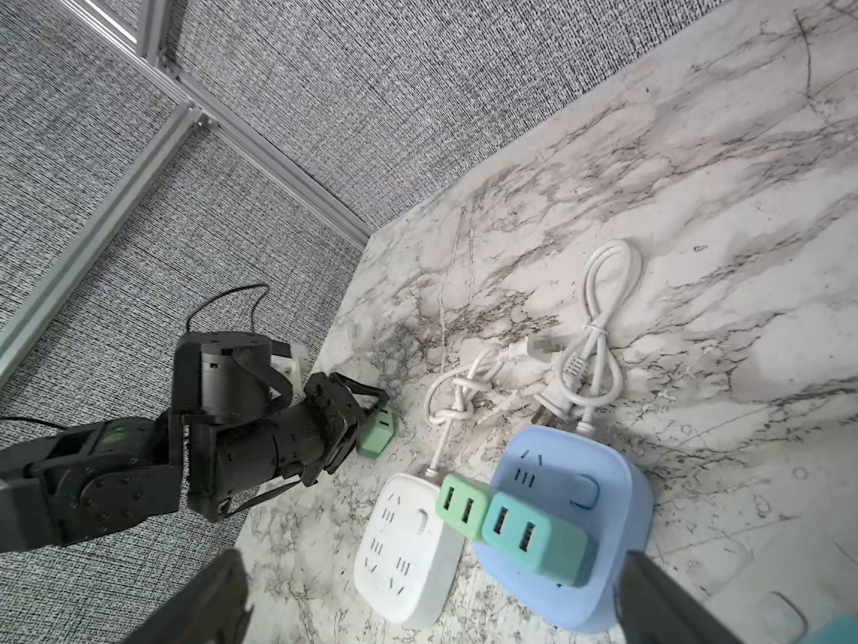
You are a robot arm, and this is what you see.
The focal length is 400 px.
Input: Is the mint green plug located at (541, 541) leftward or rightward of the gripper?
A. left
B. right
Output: B
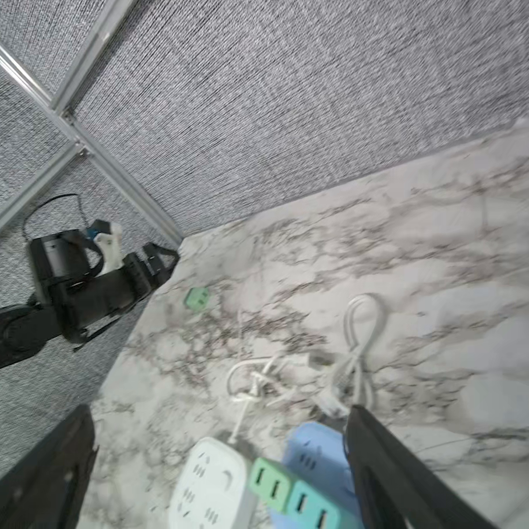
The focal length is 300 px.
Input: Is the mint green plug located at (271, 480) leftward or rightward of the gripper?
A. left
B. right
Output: B
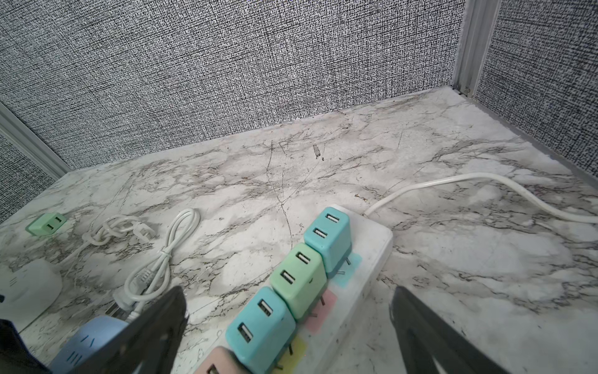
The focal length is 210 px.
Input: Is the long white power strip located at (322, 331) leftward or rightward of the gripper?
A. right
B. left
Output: A
